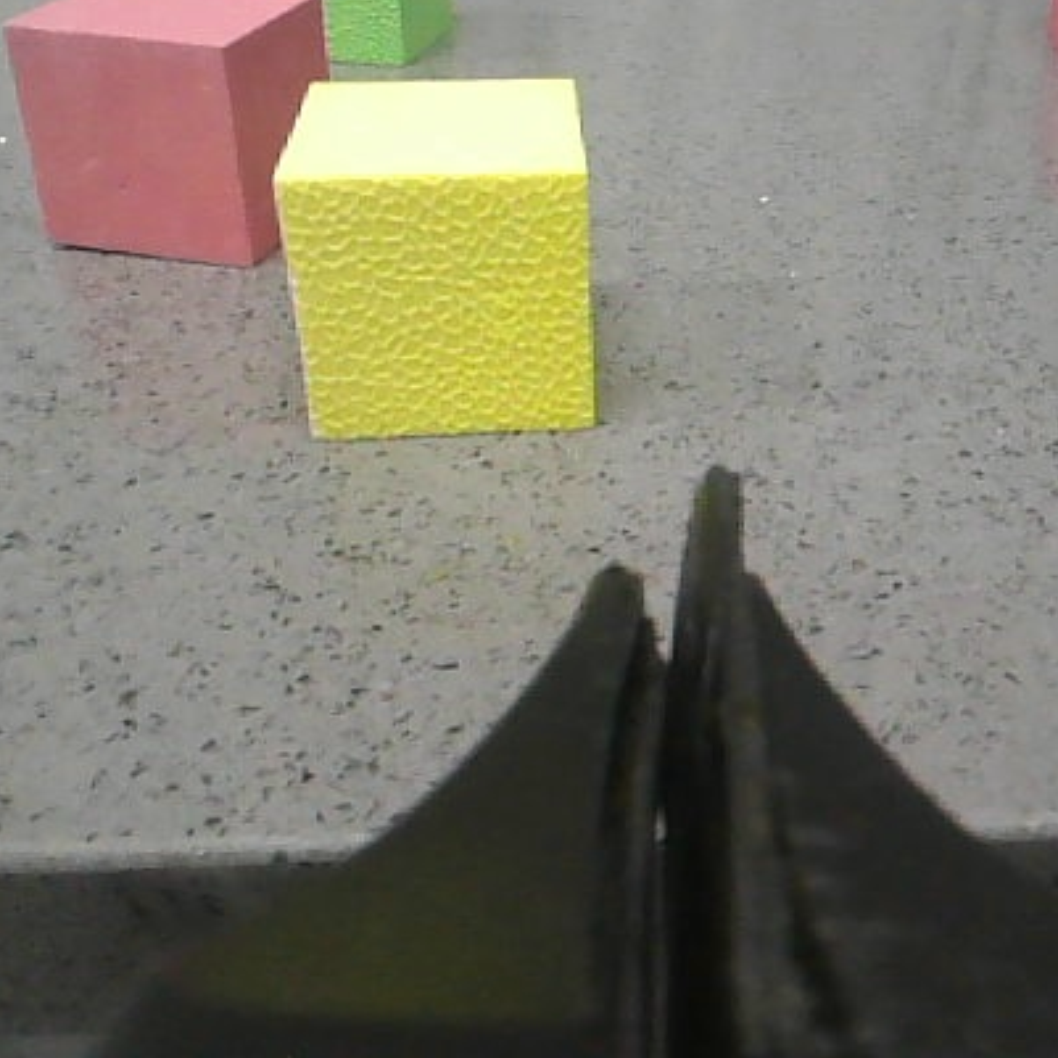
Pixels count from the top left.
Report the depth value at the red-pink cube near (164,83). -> ~32.8cm
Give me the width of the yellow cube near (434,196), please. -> ~5.8cm
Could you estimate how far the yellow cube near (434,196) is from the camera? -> ~25.2cm
